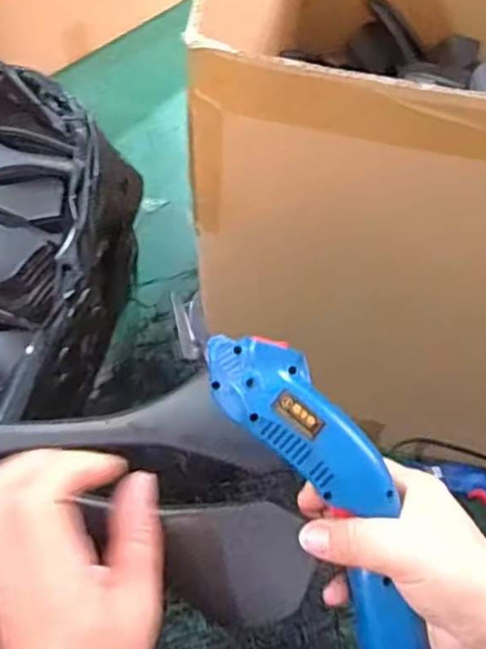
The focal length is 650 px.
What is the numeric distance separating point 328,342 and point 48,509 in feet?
1.69

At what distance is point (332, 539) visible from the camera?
0.36 meters

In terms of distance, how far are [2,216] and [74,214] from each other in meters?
0.12

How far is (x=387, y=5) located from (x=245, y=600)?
887 mm

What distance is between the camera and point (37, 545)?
302 millimetres

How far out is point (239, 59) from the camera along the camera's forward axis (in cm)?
41.7

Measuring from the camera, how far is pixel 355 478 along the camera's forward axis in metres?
0.36

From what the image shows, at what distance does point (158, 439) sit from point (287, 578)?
0.10 m

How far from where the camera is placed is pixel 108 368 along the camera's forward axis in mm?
977

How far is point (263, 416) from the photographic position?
14.02 inches

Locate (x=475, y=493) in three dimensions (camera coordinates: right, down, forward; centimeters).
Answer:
(29.8, 21.0, 84.5)

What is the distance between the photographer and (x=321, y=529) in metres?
0.36

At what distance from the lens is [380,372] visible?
0.81 m

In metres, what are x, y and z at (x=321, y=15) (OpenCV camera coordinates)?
(0.123, -0.482, 0.964)

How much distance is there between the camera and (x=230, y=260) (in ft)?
2.34

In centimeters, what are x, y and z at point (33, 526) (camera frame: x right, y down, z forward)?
(-9.1, 8.6, 30.2)
